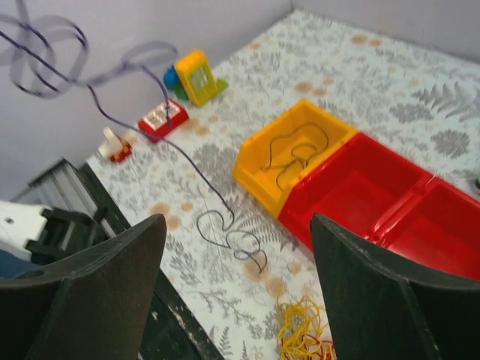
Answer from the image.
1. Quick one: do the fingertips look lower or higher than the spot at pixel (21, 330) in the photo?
higher
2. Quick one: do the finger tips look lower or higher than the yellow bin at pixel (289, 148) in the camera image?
lower
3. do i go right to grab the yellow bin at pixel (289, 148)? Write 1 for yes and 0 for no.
1
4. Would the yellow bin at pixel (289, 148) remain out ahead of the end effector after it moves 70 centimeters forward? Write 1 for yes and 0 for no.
0
